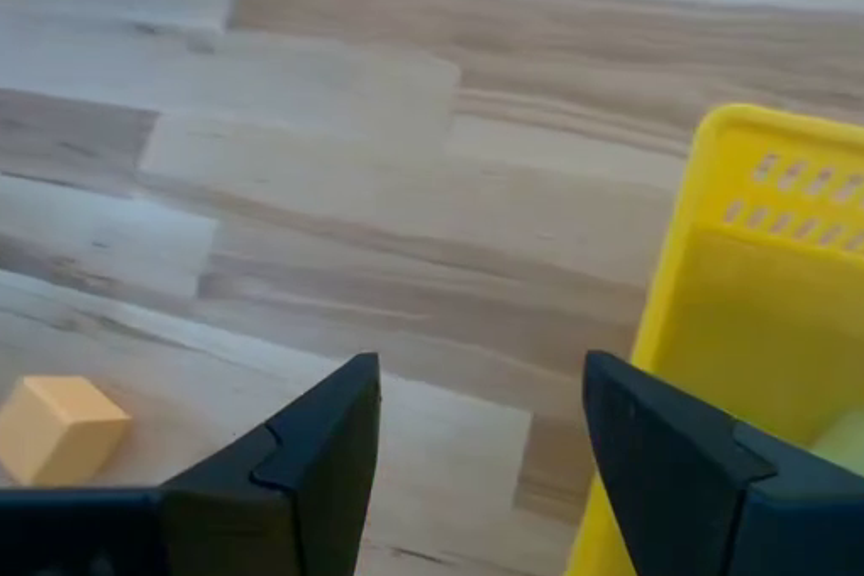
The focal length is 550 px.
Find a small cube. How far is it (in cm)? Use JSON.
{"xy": [58, 426], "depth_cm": 19.8}
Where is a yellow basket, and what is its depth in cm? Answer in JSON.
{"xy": [803, 327], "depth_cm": 17.8}
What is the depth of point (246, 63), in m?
0.251
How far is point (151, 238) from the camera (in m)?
0.243
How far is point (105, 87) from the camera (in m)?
0.265
